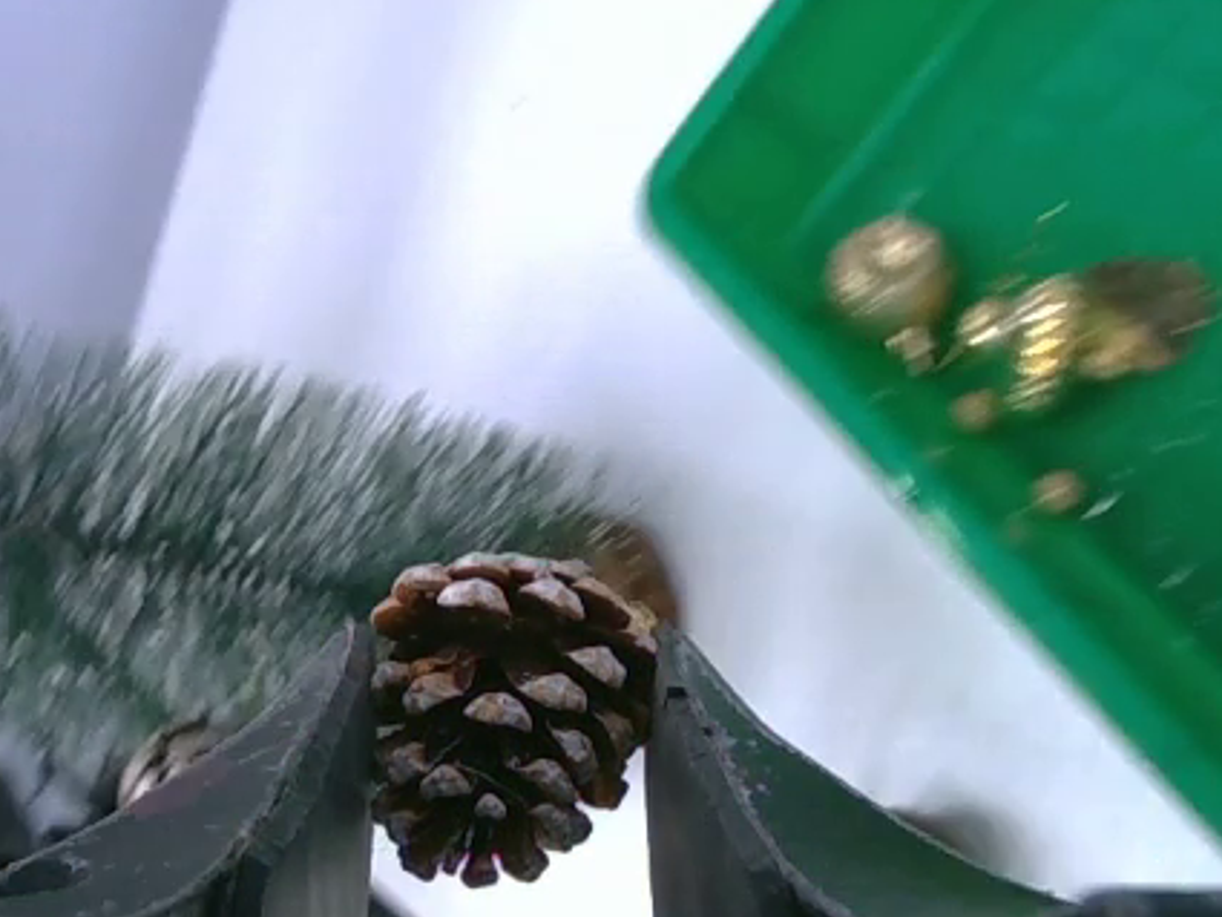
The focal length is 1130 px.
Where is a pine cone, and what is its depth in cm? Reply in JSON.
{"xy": [513, 679], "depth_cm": 13.1}
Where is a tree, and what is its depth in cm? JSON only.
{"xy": [119, 536], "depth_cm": 29.0}
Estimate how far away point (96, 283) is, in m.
0.792
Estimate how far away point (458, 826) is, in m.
0.130
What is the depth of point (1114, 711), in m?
0.235
